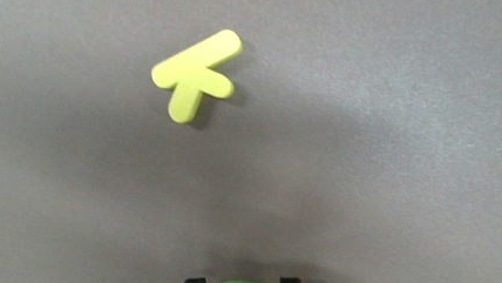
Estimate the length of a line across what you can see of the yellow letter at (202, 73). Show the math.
Physical size ≈ 2.0 cm
Endpoints: (189, 47), (215, 98)
Apparent size = √((215 - 189)² + (98 - 47)²) = 57 px
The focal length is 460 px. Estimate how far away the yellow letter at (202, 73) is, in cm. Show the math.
Distance = focal length × physical size / apparent size = 460 × 2.0 / 57 = 16.1 cm
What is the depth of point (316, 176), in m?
0.16
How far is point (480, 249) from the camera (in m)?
0.16
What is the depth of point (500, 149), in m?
0.16
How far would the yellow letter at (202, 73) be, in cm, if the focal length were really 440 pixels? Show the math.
Distance = focal length × physical size / apparent size = 440 × 2.0 / 57 = 15.4 cm
